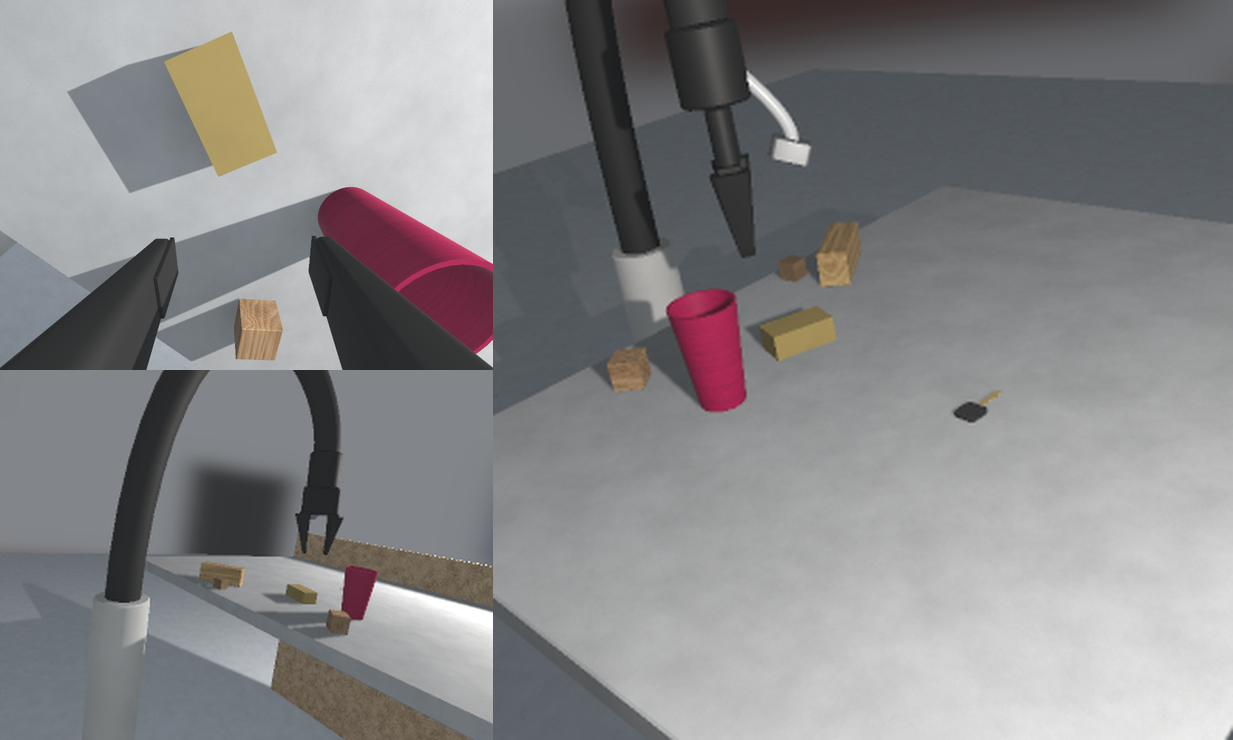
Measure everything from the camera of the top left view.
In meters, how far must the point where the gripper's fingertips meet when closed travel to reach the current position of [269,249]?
0.15

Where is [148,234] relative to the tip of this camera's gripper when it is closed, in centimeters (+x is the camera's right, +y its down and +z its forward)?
(-7.7, 1.6, 13.1)

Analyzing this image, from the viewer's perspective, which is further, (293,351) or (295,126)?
(293,351)

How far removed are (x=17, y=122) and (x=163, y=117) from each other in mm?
95

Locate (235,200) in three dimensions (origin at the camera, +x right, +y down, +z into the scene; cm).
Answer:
(-0.8, 1.2, 22.5)

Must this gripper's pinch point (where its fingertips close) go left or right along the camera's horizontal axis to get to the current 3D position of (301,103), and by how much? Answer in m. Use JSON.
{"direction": "right", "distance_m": 0.039}

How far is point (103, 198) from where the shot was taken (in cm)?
21.4

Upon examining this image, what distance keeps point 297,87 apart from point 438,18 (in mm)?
102

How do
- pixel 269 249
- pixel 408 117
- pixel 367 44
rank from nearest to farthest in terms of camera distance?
pixel 367 44
pixel 408 117
pixel 269 249

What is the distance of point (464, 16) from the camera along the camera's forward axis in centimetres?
19.1

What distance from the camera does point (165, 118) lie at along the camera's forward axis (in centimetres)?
19.8

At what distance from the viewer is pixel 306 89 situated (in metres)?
0.20

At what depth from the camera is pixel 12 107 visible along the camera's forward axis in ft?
0.61

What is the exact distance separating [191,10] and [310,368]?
33.7 centimetres

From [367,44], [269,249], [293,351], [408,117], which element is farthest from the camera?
[293,351]

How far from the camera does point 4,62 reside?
0.582 ft

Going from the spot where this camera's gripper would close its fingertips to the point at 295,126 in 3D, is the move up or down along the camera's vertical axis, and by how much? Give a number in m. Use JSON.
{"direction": "up", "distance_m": 0.066}

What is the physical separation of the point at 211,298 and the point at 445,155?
22.5cm

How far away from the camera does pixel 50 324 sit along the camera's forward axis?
1.23 metres

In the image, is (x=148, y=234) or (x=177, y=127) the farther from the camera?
(x=148, y=234)

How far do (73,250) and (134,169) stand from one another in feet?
0.28

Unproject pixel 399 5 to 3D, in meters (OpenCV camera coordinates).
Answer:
(0.098, -0.115, 0.185)

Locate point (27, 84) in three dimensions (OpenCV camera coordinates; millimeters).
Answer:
(-138, -64, 183)

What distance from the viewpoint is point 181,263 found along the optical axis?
24.1 cm

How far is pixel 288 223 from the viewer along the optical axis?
9.29 inches

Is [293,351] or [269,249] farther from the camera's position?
[293,351]

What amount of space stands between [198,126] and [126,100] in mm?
58
